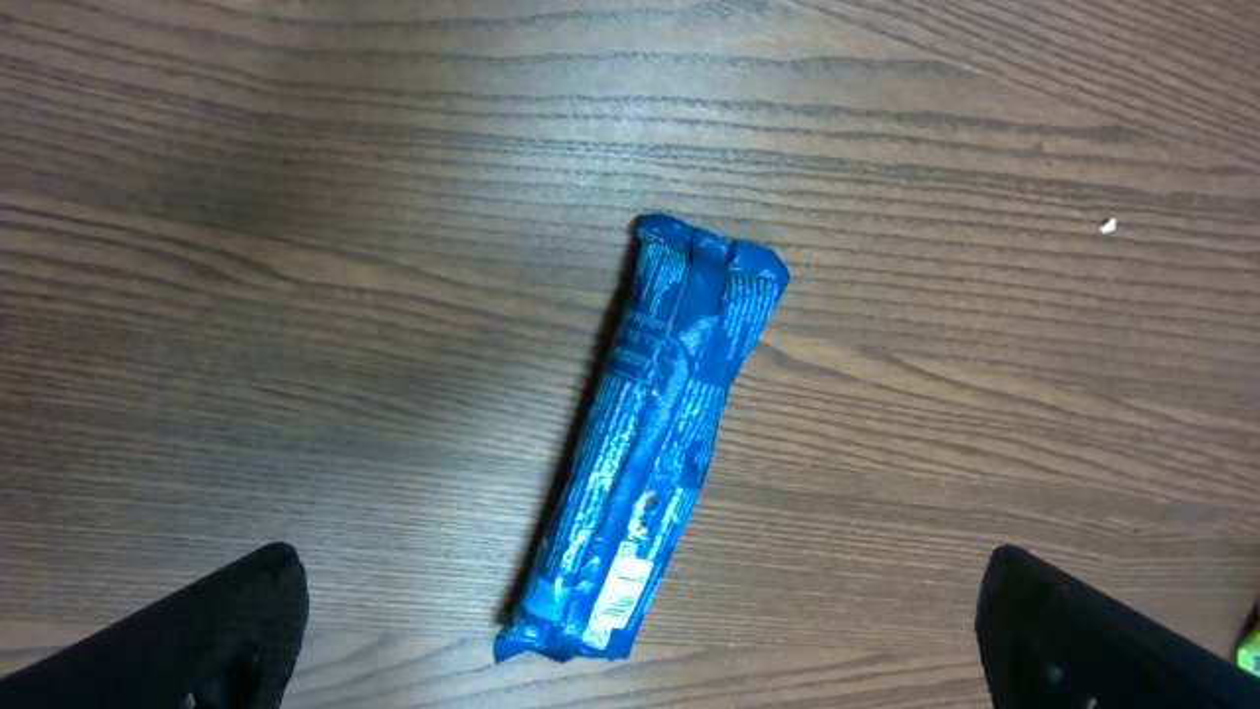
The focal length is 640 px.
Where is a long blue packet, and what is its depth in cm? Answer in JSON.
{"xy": [711, 278], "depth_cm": 23.7}
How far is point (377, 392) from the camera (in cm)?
24.3
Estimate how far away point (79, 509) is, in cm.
23.2
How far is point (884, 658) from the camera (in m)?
0.348
